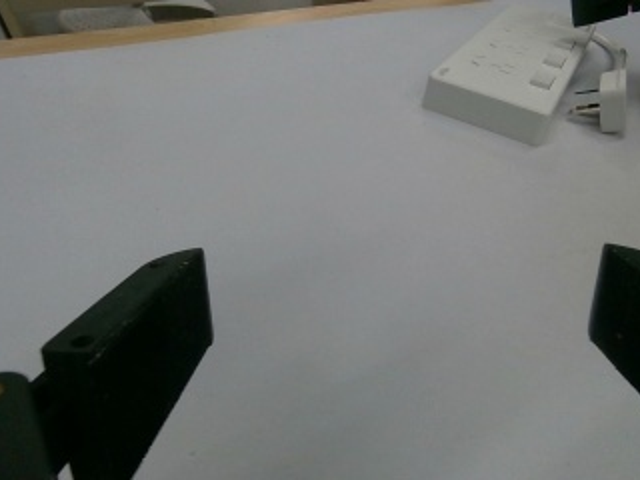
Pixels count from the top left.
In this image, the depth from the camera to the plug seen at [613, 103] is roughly 284 millimeters.
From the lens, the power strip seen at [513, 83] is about 294 millimeters away.
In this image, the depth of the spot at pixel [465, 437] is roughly 151 millimeters.
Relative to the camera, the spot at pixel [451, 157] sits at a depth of 271 millimeters.
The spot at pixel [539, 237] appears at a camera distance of 223 millimeters.
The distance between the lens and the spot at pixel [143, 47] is 367 millimeters.
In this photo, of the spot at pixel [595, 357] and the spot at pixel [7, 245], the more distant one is the spot at pixel [7, 245].
